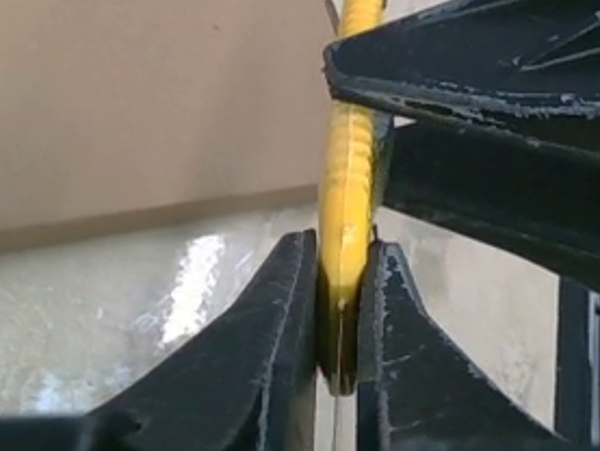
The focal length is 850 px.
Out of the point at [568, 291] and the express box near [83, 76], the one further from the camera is the point at [568, 291].
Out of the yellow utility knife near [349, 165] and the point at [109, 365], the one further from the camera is the point at [109, 365].
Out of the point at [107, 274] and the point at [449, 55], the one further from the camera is the point at [107, 274].
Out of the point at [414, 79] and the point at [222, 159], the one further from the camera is the point at [222, 159].
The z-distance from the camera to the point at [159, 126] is 33.8 cm.
